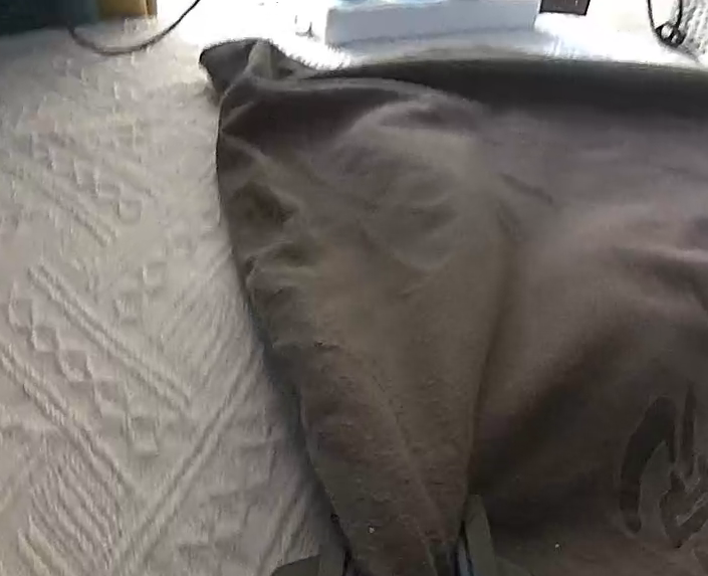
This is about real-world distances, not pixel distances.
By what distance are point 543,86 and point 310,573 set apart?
30.7 cm

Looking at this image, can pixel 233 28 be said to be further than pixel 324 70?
Yes

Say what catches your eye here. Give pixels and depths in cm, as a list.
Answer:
- white textured cover (30, 397): 16.9 cm
- dark grey T-shirt (613, 286): 20.0 cm

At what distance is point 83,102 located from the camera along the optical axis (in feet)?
0.985

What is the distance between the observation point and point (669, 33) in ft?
1.538

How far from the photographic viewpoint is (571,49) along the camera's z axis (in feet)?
1.383

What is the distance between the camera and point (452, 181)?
0.237 m

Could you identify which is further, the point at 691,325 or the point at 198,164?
the point at 198,164

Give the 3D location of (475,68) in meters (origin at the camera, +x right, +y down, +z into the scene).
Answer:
(0.065, -0.123, 0.324)

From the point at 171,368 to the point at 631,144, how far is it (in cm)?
26.0

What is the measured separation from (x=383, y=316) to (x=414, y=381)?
0.091 feet

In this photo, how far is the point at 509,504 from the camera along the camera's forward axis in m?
0.147

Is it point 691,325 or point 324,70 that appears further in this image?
point 324,70

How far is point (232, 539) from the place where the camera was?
0.479 feet

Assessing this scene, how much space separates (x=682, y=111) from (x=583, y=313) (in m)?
0.243

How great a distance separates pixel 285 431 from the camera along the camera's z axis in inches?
6.74

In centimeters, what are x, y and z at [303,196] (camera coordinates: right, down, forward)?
(-1.9, -3.5, 23.2)

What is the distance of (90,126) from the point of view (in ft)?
0.925
